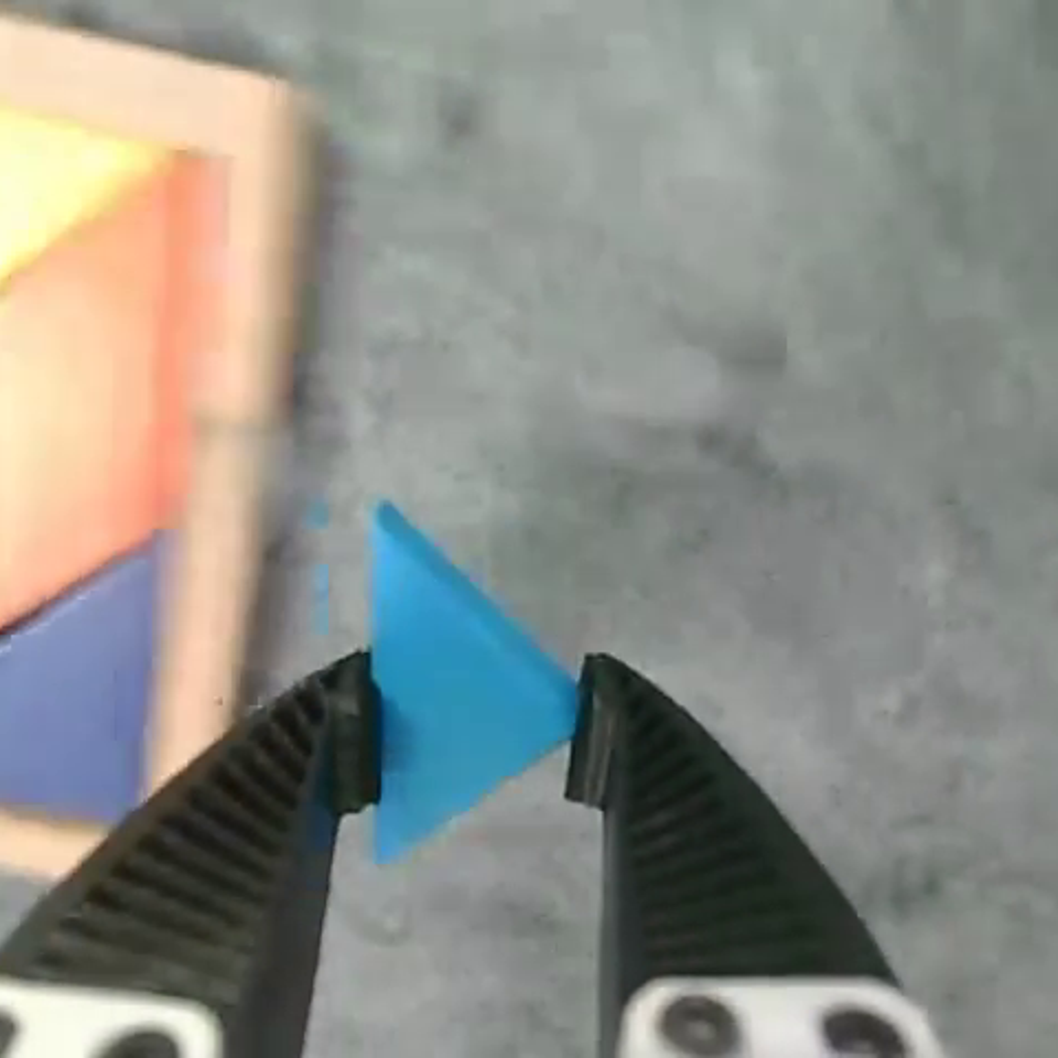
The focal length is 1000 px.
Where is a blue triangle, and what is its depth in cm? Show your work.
Location: (477, 704)
Edges: (376, 682), (570, 678)
Apparent size = sqrt((570 - 376)^2 + (682 - 678)^2) = 194 px
True size ≈ 2.3 cm
Depth = focal length * true size / apparent size = 1000 * 2.3 / 194 = 11.9 cm
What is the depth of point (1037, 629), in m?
0.150
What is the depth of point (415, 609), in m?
0.117
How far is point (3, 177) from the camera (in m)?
0.118
